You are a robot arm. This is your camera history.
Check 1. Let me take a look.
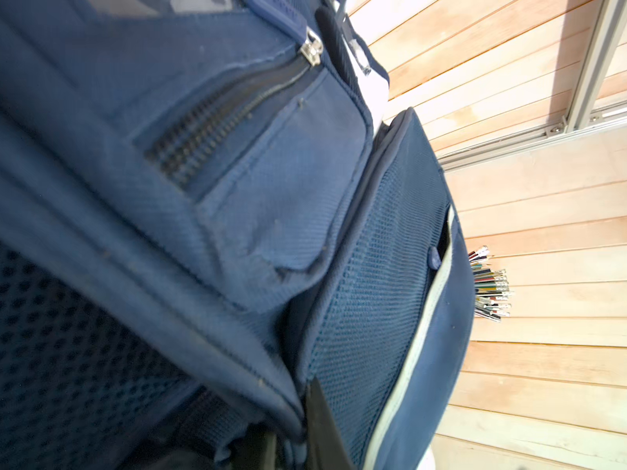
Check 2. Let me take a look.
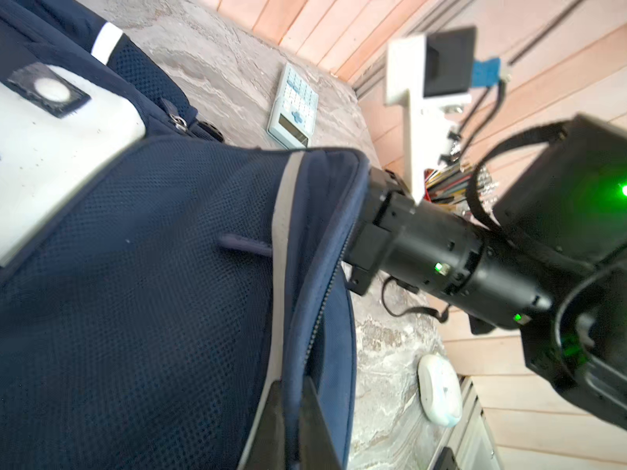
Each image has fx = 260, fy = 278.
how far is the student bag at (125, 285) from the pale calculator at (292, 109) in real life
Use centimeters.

37.9

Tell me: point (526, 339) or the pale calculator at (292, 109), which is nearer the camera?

point (526, 339)

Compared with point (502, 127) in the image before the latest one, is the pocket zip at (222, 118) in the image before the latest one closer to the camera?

yes

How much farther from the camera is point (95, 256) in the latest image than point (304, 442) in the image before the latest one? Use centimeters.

3.9

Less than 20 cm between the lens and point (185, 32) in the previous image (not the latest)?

yes

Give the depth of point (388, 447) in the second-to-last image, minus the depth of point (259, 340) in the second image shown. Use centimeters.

3.9

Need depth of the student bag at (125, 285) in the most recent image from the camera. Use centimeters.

11.5

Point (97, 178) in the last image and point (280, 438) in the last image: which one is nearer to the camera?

point (280, 438) in the last image

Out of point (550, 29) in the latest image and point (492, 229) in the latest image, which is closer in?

point (492, 229) in the latest image

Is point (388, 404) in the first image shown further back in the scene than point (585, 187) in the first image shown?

no

